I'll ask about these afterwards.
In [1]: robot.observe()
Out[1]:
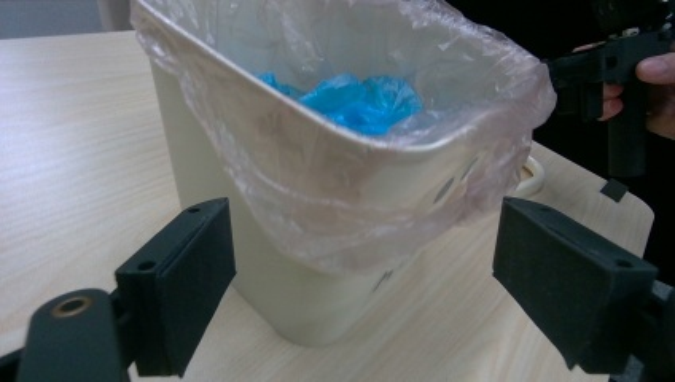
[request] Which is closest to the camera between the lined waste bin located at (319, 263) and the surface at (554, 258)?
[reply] the surface at (554, 258)
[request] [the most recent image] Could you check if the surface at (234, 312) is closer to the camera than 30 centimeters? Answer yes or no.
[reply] yes
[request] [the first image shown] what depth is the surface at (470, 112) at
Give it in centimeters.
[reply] about 12.2 centimeters
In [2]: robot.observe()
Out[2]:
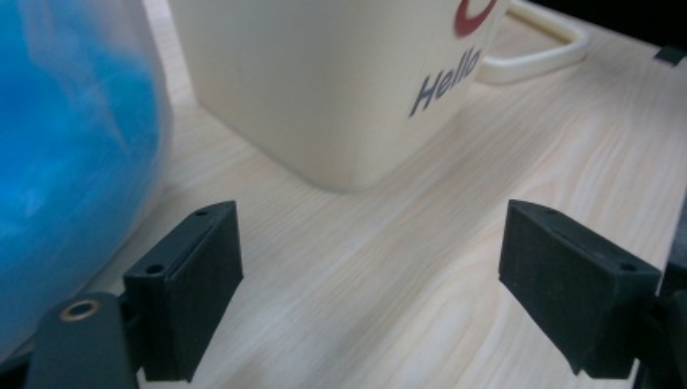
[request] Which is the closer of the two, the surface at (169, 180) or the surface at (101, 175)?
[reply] the surface at (101, 175)
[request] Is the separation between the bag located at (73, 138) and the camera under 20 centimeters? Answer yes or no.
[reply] yes
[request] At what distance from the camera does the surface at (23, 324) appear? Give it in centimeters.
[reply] about 9.2 centimeters
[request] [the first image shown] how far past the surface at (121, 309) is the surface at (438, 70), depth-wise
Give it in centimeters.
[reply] about 15.2 centimeters
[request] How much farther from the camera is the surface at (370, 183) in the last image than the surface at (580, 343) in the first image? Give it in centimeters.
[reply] 11.5 centimeters
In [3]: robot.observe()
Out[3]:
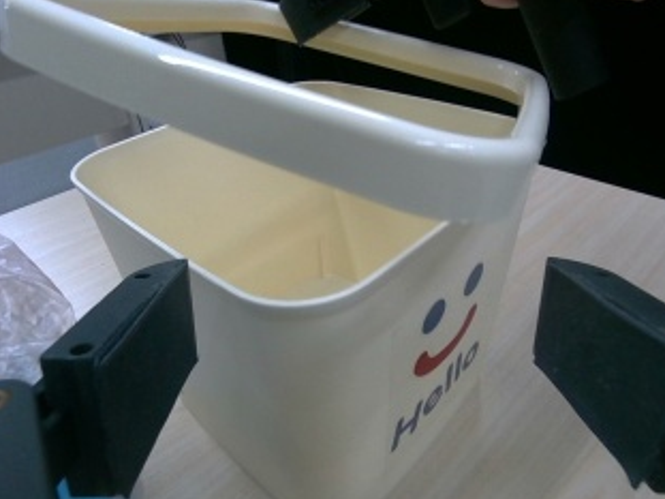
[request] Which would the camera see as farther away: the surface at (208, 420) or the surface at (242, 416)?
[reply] the surface at (208, 420)
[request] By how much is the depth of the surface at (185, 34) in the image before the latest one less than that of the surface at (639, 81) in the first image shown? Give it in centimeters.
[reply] 8.4 centimeters
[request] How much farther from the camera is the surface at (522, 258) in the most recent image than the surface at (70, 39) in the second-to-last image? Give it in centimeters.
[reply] 27.0 centimeters
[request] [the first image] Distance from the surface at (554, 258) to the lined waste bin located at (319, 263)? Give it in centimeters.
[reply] about 8.1 centimeters
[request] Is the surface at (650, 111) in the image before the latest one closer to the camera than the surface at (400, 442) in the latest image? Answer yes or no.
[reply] no
